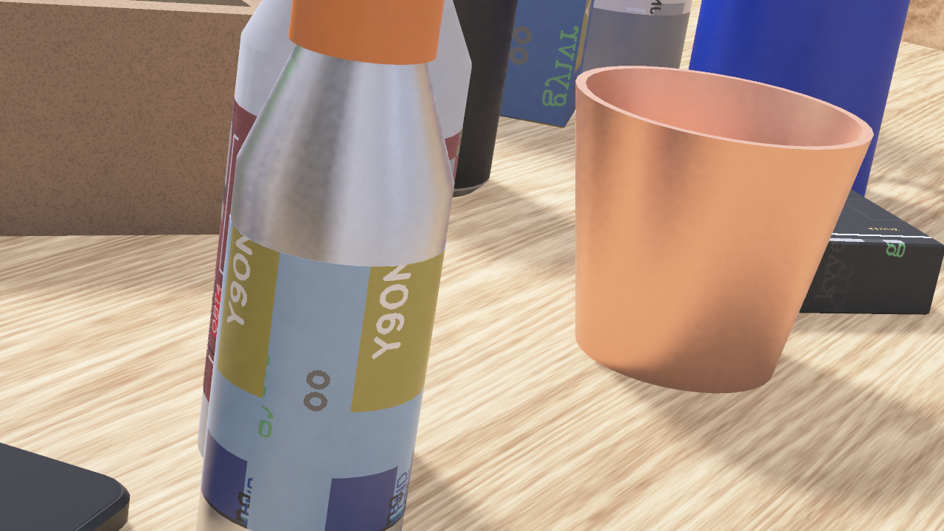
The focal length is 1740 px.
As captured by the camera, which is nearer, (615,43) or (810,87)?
(810,87)

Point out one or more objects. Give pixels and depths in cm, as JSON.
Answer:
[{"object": "cup", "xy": [701, 220], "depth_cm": 48.5}]

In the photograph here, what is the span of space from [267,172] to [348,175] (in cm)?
1.7

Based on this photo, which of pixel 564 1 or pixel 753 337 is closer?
pixel 753 337

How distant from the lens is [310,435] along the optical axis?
352 mm

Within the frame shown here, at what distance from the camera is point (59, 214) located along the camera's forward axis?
0.554 metres

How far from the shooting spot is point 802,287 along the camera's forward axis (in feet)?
1.677

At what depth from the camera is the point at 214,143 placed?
1.864 feet

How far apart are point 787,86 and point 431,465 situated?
0.316 meters

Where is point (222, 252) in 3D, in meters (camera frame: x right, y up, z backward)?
(-0.059, 0.003, -0.408)

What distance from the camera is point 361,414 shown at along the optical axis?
1.159 ft

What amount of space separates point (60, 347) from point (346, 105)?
171 millimetres

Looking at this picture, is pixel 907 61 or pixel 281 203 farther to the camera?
pixel 907 61

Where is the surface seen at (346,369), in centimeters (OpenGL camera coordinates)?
(-2.5, -2.1, -34.8)

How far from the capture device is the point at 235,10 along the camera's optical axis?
0.560 metres

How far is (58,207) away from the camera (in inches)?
21.76

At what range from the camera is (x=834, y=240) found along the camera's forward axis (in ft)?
1.933

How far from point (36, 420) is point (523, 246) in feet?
0.757
